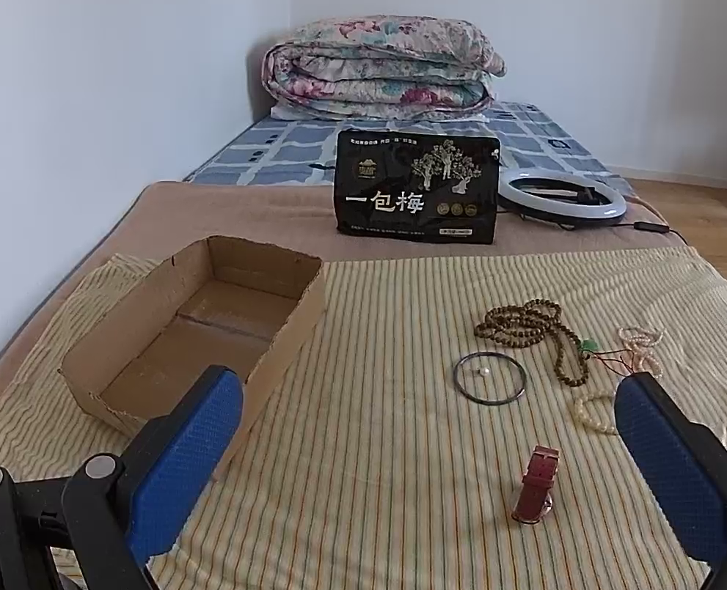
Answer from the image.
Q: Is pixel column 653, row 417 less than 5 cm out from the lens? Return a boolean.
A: false
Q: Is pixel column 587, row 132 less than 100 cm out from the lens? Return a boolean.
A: false
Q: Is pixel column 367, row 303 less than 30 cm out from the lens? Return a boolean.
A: false
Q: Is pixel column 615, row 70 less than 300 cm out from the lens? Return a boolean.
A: true
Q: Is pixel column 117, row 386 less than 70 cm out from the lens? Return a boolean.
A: true
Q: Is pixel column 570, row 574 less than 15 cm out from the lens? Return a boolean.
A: false
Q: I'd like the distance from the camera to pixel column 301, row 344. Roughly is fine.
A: 46 cm or so.
